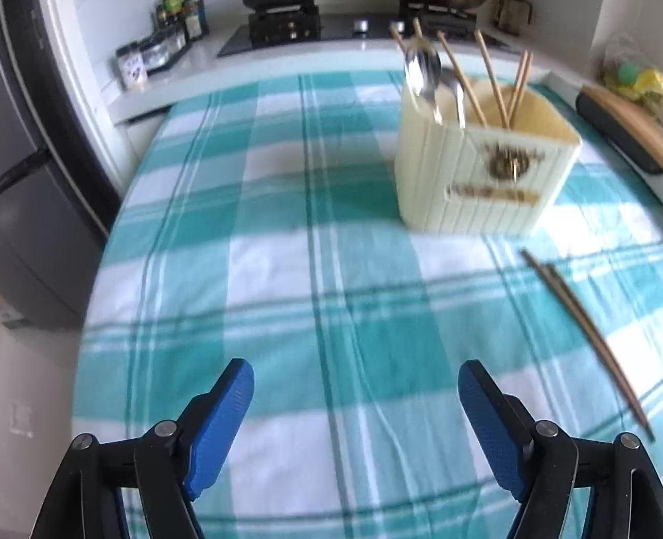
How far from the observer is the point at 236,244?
0.312 m

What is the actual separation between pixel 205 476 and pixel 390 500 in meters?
0.166

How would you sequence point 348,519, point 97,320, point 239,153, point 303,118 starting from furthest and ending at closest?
point 303,118 → point 239,153 → point 97,320 → point 348,519

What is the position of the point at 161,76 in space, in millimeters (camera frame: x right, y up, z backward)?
(-395, 440, -552)

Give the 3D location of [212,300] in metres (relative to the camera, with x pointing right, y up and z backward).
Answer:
(-0.109, -0.028, -0.276)

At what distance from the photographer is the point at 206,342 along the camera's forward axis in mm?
252

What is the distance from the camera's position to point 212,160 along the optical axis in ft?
1.328

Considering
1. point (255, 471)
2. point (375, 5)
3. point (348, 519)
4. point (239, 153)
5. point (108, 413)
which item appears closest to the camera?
point (348, 519)

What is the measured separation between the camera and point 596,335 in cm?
22.4

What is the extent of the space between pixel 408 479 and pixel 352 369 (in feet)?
0.309

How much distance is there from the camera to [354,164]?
0.375 m

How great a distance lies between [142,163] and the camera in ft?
1.415

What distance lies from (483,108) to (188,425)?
370 mm

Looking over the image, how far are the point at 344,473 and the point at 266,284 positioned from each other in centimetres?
17.1

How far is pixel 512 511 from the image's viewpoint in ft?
0.504

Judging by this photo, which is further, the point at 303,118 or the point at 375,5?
the point at 375,5

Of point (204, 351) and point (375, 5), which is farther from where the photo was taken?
point (375, 5)

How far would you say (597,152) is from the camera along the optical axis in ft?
1.345

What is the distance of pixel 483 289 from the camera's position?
266mm

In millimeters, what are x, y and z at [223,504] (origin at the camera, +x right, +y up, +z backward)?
(-83, -169, -175)

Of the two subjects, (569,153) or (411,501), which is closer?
(411,501)

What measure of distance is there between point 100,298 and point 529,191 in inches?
17.77

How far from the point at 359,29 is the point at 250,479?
0.821m
